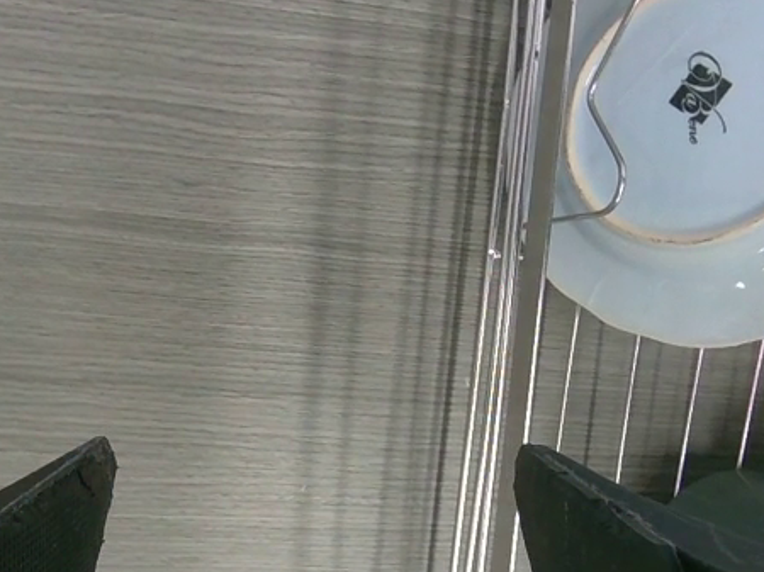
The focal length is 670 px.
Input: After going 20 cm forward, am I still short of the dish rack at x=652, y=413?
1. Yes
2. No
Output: 2
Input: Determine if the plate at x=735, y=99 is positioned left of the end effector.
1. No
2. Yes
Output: 1
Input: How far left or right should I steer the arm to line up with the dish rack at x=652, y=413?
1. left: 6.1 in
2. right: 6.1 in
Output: 2
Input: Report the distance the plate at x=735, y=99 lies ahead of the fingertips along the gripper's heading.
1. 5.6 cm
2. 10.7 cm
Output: 2
